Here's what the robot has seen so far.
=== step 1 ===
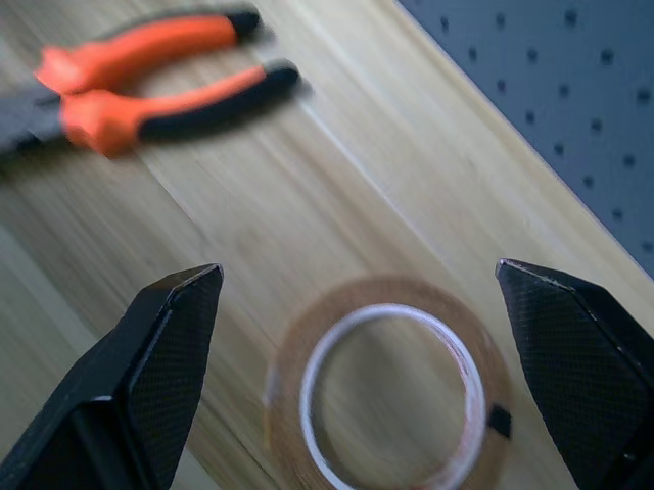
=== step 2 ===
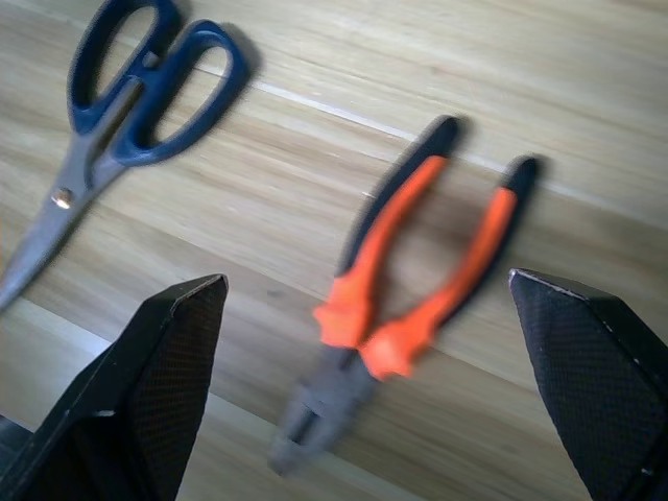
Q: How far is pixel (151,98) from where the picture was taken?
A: 19.1 cm
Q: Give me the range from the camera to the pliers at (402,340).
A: 15.2 cm
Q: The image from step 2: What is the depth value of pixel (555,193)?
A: 16.4 cm
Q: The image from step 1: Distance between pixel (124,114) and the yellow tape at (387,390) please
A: 15.4 cm
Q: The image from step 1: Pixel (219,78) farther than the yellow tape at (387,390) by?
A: 2.6 cm
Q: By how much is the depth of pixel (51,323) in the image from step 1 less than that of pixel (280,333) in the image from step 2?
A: 3.1 cm
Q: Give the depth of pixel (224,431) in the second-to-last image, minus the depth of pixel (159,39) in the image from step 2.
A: -4.5 cm
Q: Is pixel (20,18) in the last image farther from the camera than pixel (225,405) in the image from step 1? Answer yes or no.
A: Yes
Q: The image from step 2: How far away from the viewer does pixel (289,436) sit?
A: 17.2 cm
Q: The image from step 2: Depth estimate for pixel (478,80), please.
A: 17.6 cm
